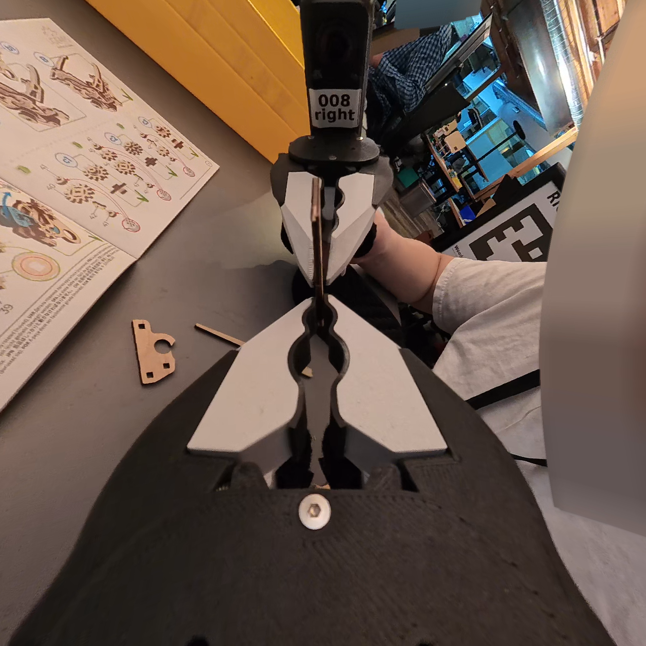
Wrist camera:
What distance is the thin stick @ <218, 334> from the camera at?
approximately 19.0 centimetres
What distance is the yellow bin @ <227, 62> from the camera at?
approximately 26.8 centimetres
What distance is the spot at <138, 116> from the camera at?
approximately 22.4 centimetres
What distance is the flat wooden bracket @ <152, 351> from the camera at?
approximately 15.5 centimetres
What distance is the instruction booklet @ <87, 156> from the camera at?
approximately 17.7 centimetres
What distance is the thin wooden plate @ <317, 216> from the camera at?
approximately 11.5 centimetres
